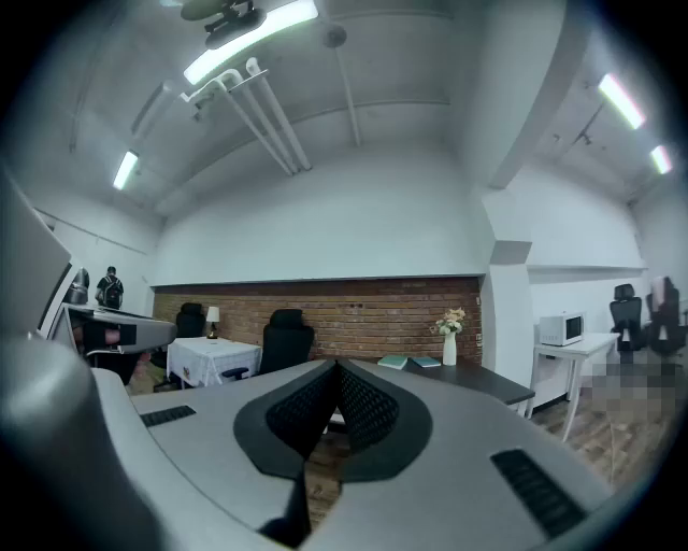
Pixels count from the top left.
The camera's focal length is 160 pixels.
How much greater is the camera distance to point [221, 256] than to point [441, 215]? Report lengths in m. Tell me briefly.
0.46 meters, approximately.
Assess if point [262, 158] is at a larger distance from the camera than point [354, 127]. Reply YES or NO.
YES
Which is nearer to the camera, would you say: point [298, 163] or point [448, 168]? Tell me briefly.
Point [448, 168] is closest.
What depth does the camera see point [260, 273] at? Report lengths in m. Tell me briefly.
About 1.51 meters from the camera.
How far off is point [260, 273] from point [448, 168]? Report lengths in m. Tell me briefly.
It's about 2.21 meters.
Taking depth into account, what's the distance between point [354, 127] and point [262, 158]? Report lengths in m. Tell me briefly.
1.28 meters or so.
